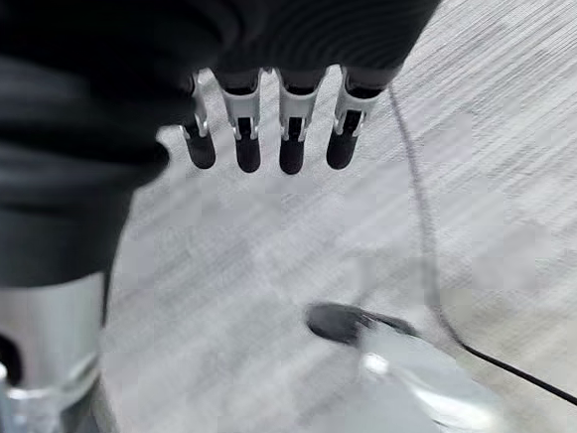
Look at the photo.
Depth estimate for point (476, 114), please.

0.559 m

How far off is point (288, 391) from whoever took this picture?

0.481 m

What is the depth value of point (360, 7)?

0.069 m

